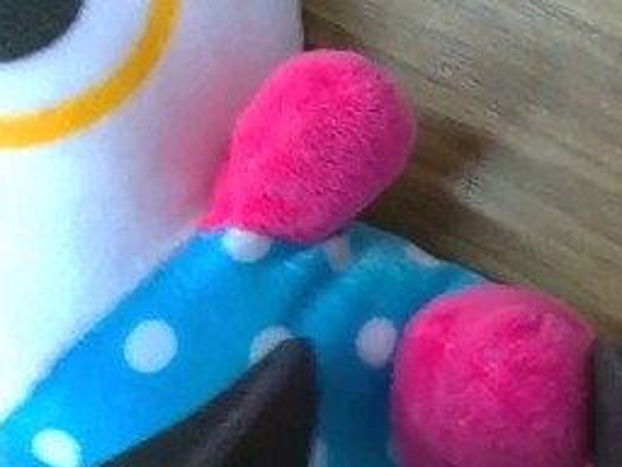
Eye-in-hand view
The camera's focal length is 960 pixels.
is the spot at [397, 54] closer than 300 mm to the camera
yes
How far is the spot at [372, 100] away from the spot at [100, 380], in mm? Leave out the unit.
58
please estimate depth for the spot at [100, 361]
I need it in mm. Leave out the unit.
149
